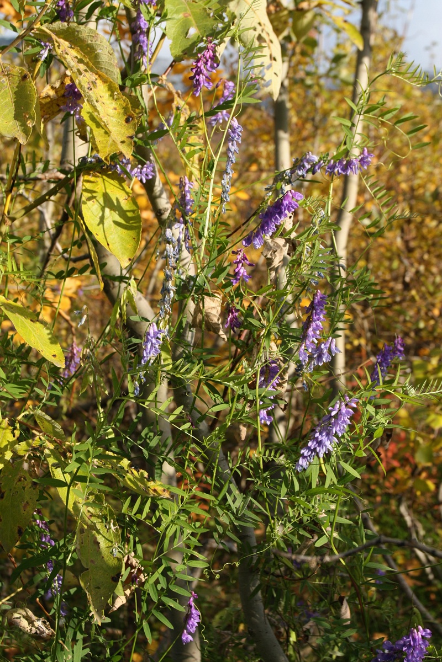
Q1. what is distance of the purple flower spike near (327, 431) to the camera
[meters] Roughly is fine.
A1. The camera is 0.59 m from the purple flower spike near (327, 431).

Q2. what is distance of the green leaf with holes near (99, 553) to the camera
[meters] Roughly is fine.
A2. The camera is 0.57 m from the green leaf with holes near (99, 553).

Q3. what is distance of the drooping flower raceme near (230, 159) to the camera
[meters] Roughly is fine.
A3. The camera is 0.64 m from the drooping flower raceme near (230, 159).

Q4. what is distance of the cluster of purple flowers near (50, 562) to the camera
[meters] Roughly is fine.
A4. The camera is 0.69 m from the cluster of purple flowers near (50, 562).

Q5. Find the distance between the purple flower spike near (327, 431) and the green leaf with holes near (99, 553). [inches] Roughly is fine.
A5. They're about 7 in apart.

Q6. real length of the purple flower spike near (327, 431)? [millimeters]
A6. It comes to about 60 mm.

